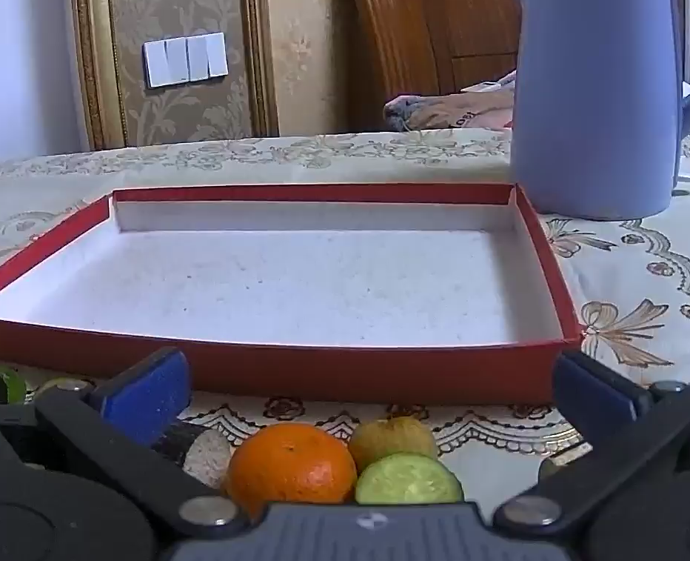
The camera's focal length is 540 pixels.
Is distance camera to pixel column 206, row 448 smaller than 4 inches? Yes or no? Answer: no
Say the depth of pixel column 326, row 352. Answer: 8.6 inches
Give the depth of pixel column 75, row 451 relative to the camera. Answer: 2.7 inches
